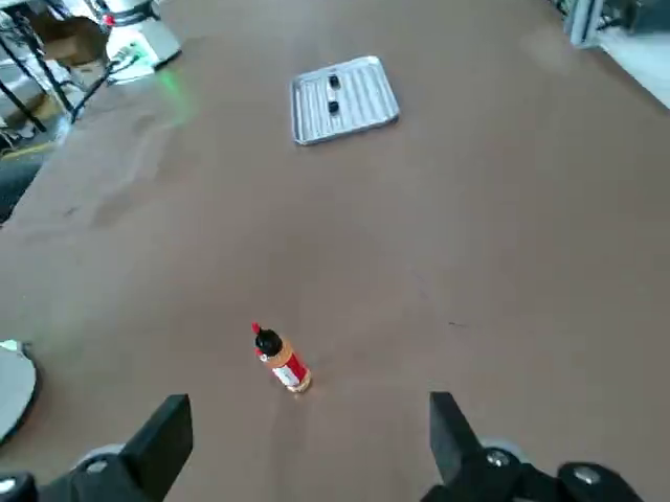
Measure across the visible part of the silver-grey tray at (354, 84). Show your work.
Real size ≈ 19.8 cm
Edges: (292, 112), (390, 86)
Size in pixels = sqrt((390 - 292)^2 + (112 - 86)^2) = 101 px
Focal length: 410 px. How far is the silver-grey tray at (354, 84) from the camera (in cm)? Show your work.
Distance = focal length * real size / size in pixels = 410 * 19.8 / 101 = 80.4 cm
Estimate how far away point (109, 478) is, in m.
0.092
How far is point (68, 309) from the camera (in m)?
0.627
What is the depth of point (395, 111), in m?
0.726
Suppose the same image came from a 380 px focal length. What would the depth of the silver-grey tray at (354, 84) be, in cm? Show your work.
Distance = focal length * real size / size in pixels = 380 * 19.8 / 101 = 74.5 cm
